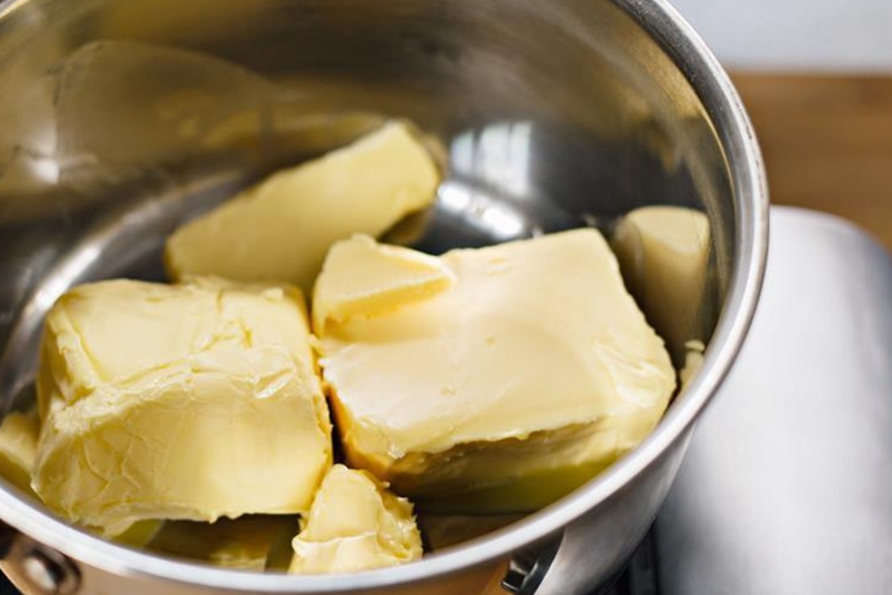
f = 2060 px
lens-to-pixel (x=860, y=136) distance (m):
0.510
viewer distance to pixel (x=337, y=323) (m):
0.421
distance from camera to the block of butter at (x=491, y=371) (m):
0.401
